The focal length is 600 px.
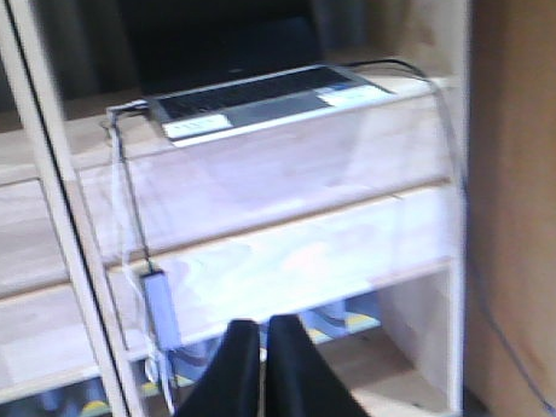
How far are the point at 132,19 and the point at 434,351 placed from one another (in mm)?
758

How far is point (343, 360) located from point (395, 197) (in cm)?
48.9

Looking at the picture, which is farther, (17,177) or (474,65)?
(474,65)

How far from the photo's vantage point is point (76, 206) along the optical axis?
774 mm

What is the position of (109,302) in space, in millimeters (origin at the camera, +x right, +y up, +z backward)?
(-239, -134, -844)

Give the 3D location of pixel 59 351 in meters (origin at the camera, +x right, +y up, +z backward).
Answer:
(-0.308, -0.202, -0.843)

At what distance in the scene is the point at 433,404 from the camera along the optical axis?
43.63 inches

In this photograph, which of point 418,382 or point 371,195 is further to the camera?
point 418,382

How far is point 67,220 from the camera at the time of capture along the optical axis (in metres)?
0.773

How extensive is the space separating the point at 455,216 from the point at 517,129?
20.0 cm

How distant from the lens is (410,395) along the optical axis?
112.9 centimetres

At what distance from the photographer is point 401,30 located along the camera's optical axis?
1.007 m

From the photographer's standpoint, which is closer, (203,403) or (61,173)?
(203,403)

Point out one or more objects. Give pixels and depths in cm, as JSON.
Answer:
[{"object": "shelf", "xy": [289, 253], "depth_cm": 84.4}]

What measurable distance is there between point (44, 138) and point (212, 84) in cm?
27.7

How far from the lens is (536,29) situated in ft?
2.952

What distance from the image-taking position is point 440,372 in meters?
1.093

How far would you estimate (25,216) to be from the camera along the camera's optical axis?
0.754m
